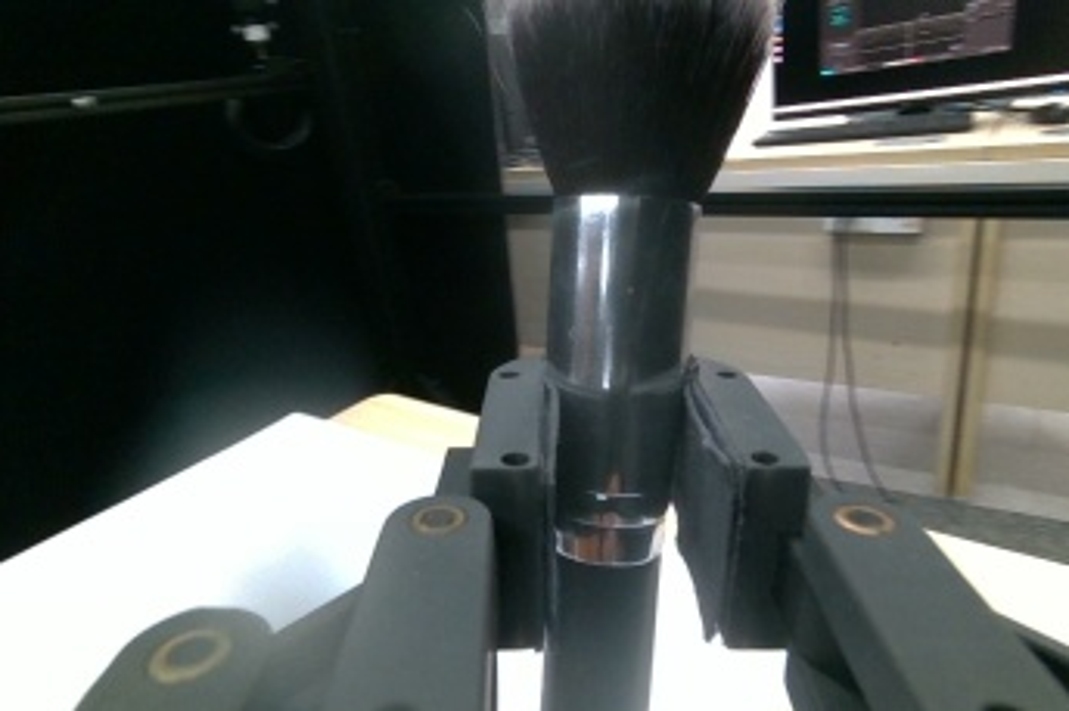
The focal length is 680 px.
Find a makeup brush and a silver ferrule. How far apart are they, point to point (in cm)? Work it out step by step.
Makeup brush: at (635, 69), depth: about 7.3 cm
Silver ferrule: at (623, 237), depth: about 7.8 cm
Difference across the image: about 1.7 cm
Depth difference = 7.8 - 7.3 = 0.5 cm
Total distance = sqrt(difference across the image^2 + depth difference^2) = sqrt(1.7^2 + 0.5^2) = 1.8 cm
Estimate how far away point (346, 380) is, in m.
1.621
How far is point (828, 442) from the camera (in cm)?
153.8
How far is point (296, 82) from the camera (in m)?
1.423
